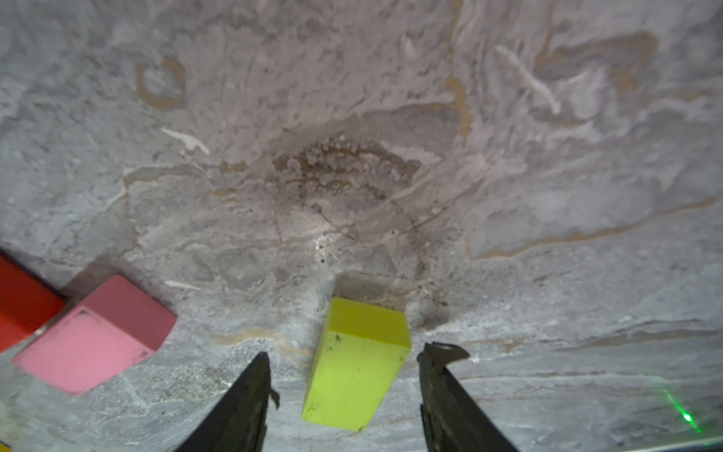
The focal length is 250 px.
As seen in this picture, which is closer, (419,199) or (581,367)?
(419,199)

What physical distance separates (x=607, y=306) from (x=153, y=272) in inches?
6.56

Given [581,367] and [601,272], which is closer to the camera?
[601,272]

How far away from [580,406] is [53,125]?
0.230m

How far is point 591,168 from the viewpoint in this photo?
0.068 m

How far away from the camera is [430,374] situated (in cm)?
8.3

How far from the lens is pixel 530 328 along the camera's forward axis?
99mm

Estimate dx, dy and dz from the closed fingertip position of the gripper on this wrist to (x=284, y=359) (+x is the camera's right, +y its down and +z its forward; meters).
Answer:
(-0.029, 0.007, 0.020)

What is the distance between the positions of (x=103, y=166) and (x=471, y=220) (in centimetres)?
11.1

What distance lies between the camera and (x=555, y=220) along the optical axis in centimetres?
7.6

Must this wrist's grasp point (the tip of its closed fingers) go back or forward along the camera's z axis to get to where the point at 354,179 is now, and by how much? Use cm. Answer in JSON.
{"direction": "back", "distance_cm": 2.2}

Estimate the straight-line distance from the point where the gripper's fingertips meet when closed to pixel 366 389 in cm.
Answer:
1.1

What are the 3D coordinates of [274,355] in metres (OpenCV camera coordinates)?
(-0.033, 0.056, 0.114)

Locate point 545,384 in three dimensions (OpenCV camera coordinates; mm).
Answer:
(91, 69, 116)

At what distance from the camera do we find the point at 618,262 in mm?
83

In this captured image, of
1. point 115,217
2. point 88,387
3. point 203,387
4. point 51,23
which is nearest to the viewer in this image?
point 51,23

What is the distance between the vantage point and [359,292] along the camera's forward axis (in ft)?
0.307

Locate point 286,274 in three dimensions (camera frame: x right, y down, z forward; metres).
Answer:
(-0.022, 0.017, 0.091)

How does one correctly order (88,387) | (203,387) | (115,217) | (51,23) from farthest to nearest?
(203,387), (88,387), (115,217), (51,23)

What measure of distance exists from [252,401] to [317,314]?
3.3cm

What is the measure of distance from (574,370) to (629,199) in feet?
0.258

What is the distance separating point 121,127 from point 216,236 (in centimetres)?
3.7

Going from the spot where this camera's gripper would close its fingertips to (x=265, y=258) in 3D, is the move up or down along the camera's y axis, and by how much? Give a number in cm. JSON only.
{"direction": "up", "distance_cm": 3.9}

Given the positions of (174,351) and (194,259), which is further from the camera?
(174,351)

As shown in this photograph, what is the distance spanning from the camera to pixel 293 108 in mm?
65

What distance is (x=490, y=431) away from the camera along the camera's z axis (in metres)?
0.060

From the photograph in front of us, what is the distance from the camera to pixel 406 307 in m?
0.096
